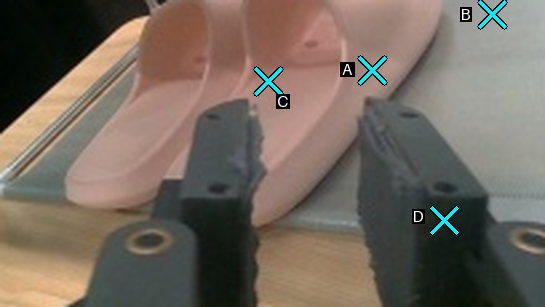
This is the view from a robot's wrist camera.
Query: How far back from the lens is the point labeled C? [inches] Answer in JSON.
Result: {"result_in": 14.2}
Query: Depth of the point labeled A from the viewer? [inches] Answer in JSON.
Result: {"result_in": 12.8}
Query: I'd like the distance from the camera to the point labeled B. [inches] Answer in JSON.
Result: {"result_in": 14.3}
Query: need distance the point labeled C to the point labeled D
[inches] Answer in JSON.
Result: {"result_in": 11.5}
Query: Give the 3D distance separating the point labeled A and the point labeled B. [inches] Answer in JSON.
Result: {"result_in": 3.9}
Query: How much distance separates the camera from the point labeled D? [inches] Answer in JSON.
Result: {"result_in": 3.0}
